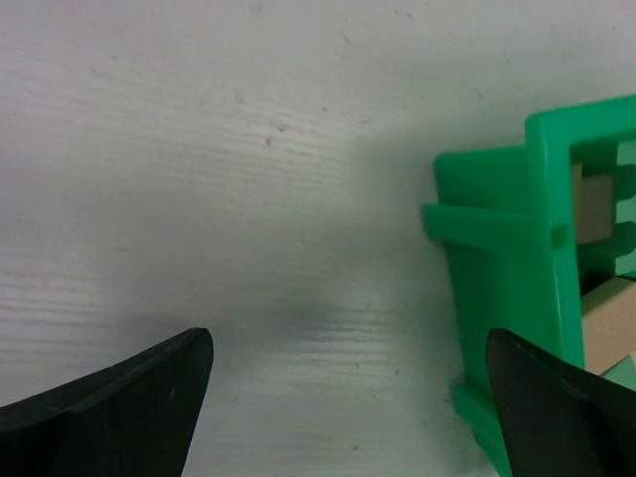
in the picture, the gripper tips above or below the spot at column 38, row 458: above
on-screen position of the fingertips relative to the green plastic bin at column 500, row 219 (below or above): below
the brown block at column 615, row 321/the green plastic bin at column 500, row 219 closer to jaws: green plastic bin
